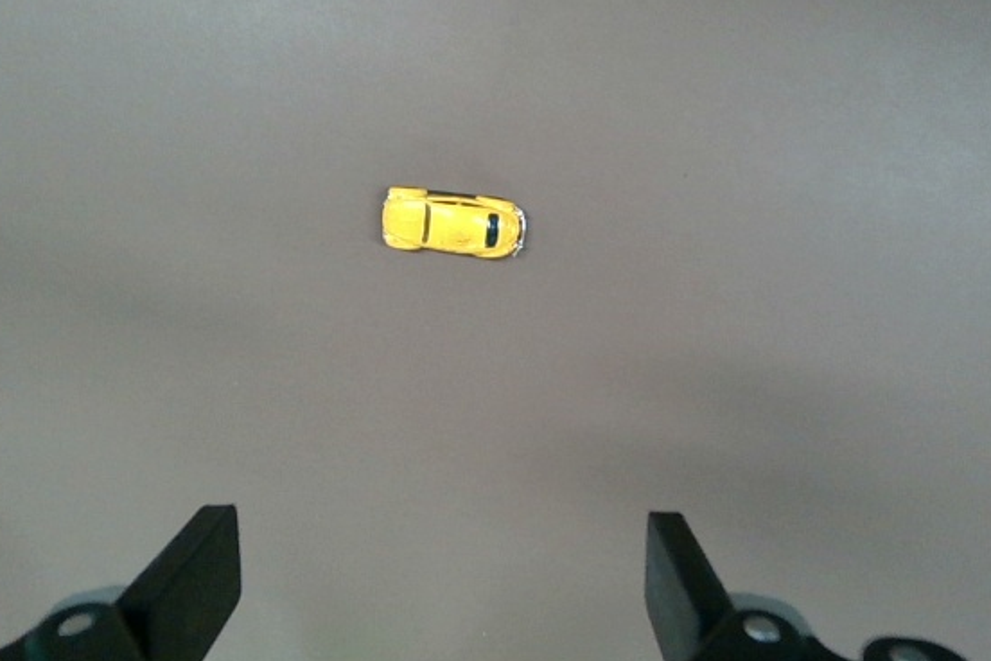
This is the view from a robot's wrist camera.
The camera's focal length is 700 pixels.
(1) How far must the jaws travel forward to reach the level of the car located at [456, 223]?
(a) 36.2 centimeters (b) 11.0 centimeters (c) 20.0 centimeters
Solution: a
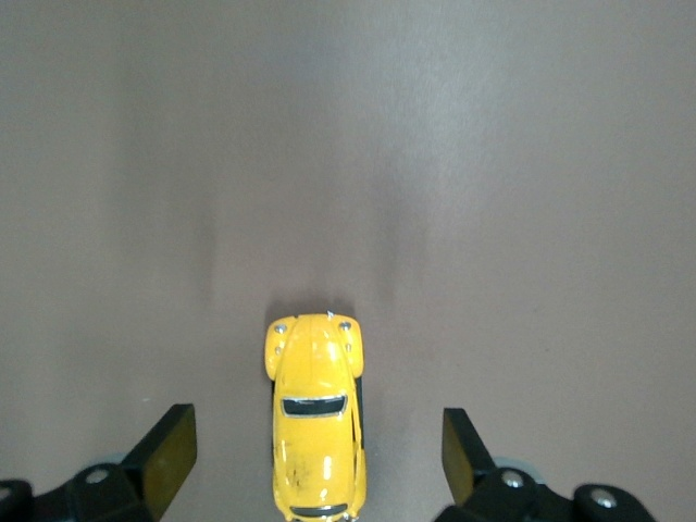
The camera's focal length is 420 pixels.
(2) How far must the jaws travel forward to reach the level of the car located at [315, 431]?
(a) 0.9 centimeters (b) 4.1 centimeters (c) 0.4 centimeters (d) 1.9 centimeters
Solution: d
